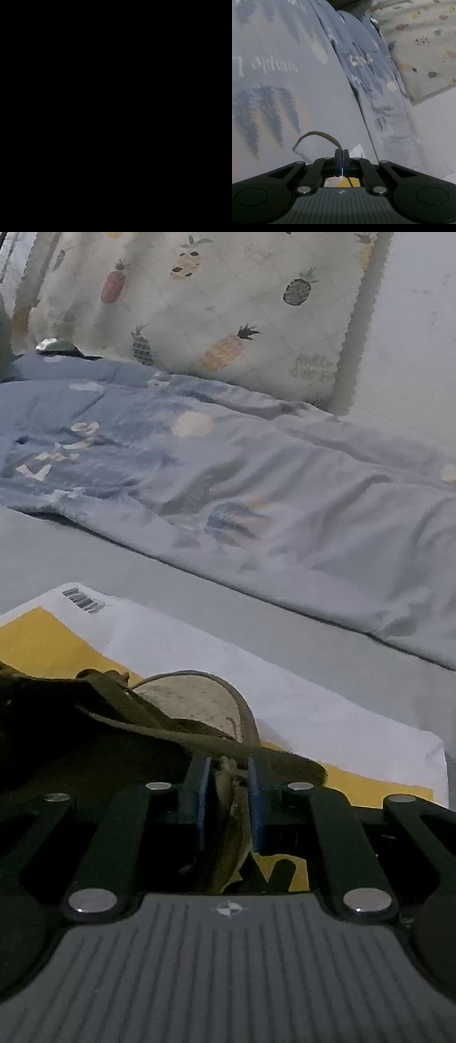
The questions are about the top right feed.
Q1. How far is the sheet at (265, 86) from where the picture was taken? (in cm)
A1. 15.5

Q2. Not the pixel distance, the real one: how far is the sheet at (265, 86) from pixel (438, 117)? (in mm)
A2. 1413

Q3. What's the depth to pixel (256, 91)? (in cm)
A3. 13.9

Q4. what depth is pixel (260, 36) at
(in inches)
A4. 6.3

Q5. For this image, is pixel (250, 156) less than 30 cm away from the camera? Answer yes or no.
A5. Yes

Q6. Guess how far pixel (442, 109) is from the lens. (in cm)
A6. 103.4

